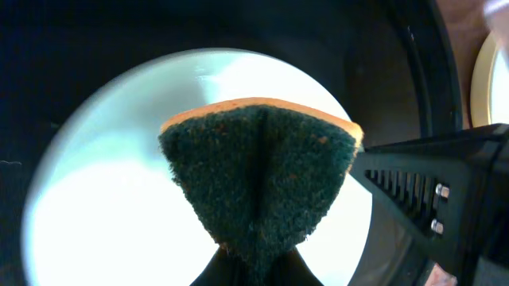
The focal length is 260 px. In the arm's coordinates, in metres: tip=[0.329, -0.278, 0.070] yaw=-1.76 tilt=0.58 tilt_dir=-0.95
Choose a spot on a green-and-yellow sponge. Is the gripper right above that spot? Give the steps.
Green-and-yellow sponge: pixel (258, 179)
Spot straight below the gripper: (208, 193)
Gap right in the image ≈ -0.009 m (as if seen from straight overhead; perspective puts the point's pixel right of the landing spot)
Gap up in the image ≈ 0.025 m
Image right, in the arm's axes = (cos(yaw), sin(yaw)) = (cos(-1.76), sin(-1.76)) = (-0.188, -0.982)
Image up, in the arm's axes = (-sin(yaw), cos(yaw)) = (0.982, -0.188)
Move = gap right · image right + gap up · image up = -0.009 · (-0.188, -0.982) + 0.025 · (0.982, -0.188) = (0.026, 0.004) m
Goal = tip + move = (0.329, -0.278) + (0.026, 0.004) = (0.355, -0.274) m
Length of the move = √(0.026² + 0.004²) = 0.026 m
Lined up (within 0.02 m)? 0.026 ≥ 0.02, so no
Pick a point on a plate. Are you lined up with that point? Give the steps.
Plate: pixel (104, 199)
Spot straight below the gripper: (208, 193)
Gap right in the image ≈ -0.055 m
Gap up in the image ≈ 0.001 m
Image right, in the arm's axes = (cos(yaw), sin(yaw)) = (cos(-1.76), sin(-1.76)) = (-0.188, -0.982)
Image up, in the arm's axes = (-sin(yaw), cos(yaw)) = (0.982, -0.188)
Move = gap right · image right + gap up · image up = -0.055 · (-0.188, -0.982) + 0.001 · (0.982, -0.188) = (0.011, 0.054) m
Goal = tip + move = (0.329, -0.278) + (0.011, 0.054) = (0.340, -0.224) m
Length of the move = √(0.011² + 0.054²) = 0.055 m
Lined up (within 0.02 m)? 0.055 ≥ 0.02, so no
